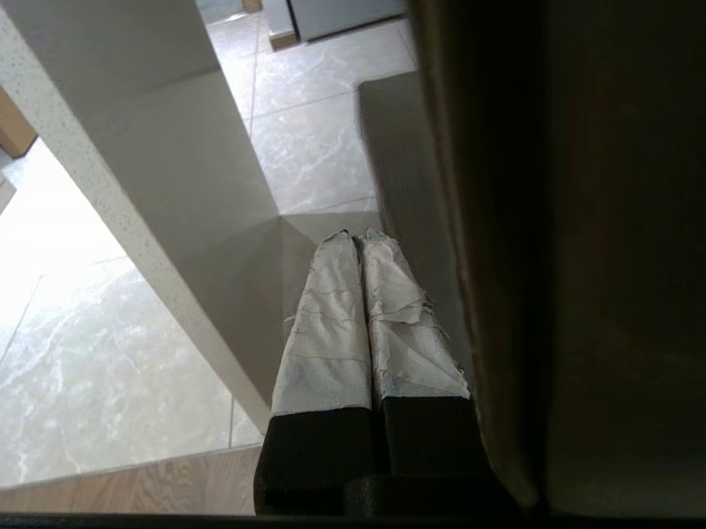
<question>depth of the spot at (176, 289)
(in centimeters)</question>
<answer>It's 55.2 cm away.</answer>
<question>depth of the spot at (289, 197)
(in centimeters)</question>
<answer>It's 120.5 cm away.</answer>
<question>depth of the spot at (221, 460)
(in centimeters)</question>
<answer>It's 80.3 cm away.</answer>
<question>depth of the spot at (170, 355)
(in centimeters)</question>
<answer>It's 96.5 cm away.</answer>
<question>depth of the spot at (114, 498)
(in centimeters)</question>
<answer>It's 80.0 cm away.</answer>
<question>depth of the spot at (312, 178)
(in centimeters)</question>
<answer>It's 122.7 cm away.</answer>
